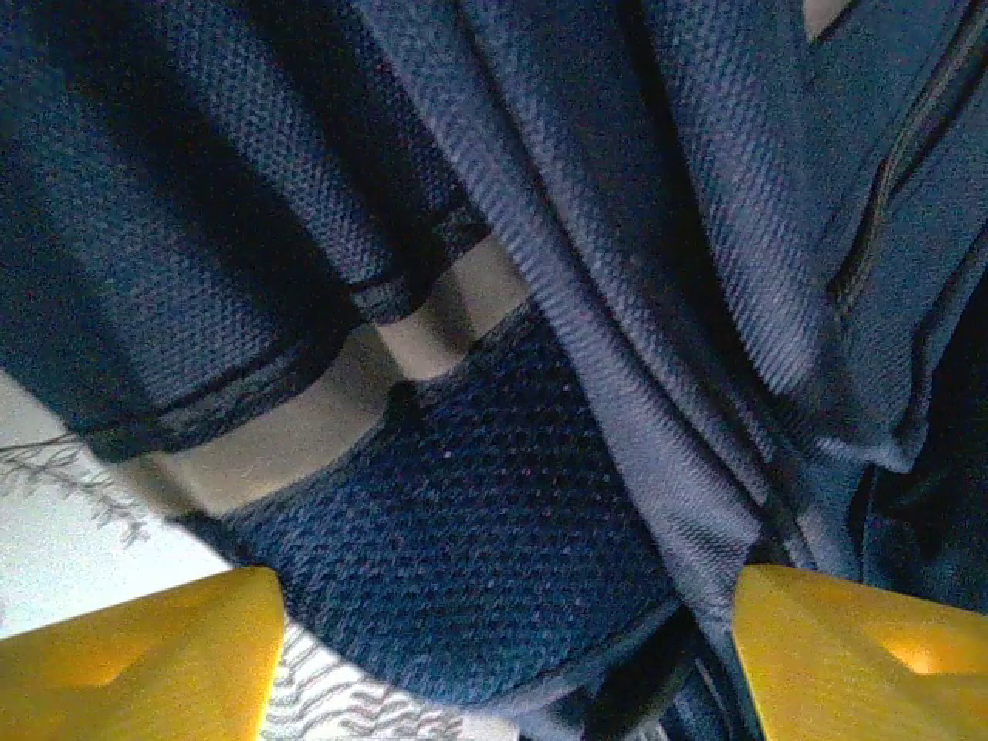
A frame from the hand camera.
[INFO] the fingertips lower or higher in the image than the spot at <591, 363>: lower
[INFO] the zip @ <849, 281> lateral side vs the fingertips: right
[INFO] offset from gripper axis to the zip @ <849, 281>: 6 centimetres to the right and 4 centimetres up
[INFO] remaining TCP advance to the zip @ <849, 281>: 4 centimetres
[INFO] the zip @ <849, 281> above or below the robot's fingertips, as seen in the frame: above
